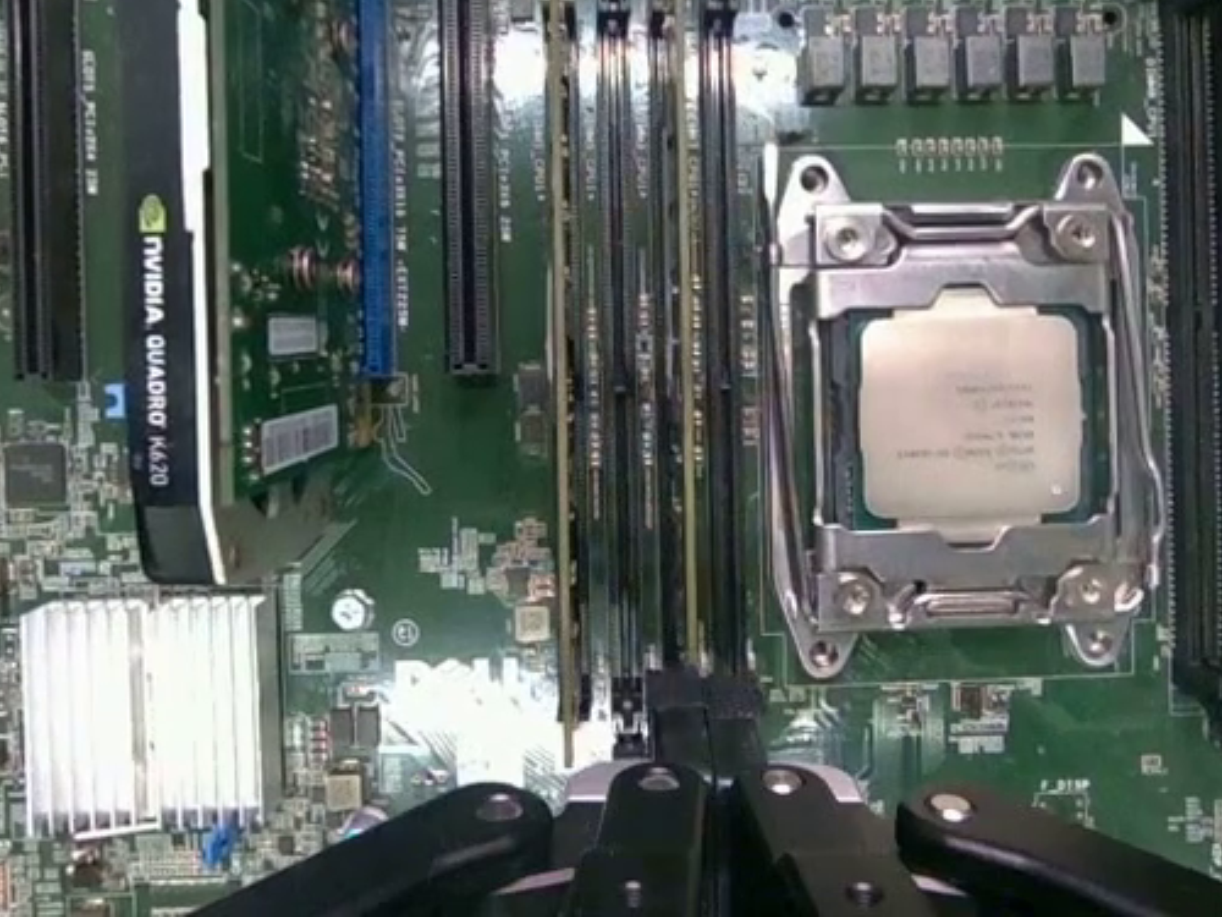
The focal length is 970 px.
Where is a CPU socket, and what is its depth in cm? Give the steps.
Pixel: (966, 470)
Endpoints: (954, 205), (969, 625)
Span in the image = sqrt((969 - 954)^2 + (625 - 205)^2) = 420 px
True span ≈ 8.3 cm
Depth = focal length * true span / span in the image = 970 * 8.3 / 420 = 19.2 cm
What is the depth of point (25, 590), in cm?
18.9
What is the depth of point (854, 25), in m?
0.19
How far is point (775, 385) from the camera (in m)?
0.19
